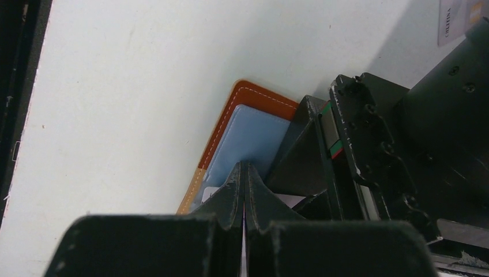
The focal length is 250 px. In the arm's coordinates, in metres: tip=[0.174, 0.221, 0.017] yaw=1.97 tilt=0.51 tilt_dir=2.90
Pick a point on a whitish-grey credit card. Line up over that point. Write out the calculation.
Whitish-grey credit card: pixel (457, 25)
Spot straight below the gripper: (239, 159)
Offset right in the picture ~ 0.149 m
Offset up in the picture ~ 0.075 m
Picture right, in the arm's axes = (cos(yaw), sin(yaw)) = (cos(1.97), sin(1.97)) = (-0.389, 0.921)
Picture up, in the arm's axes = (-sin(yaw), cos(yaw)) = (-0.921, -0.389)
Move = offset right * picture right + offset up * picture up = 0.149 * (-0.389, 0.921) + 0.075 * (-0.921, -0.389) = (-0.127, 0.108) m
New position = tip + move = (0.174, 0.221) + (-0.127, 0.108) = (0.047, 0.329) m
Distance to move = sqrt((-0.127)**2 + 0.108**2) = 0.167 m
Lined up before moving (within 0.02 m)? 0.167 >= 0.02, so no
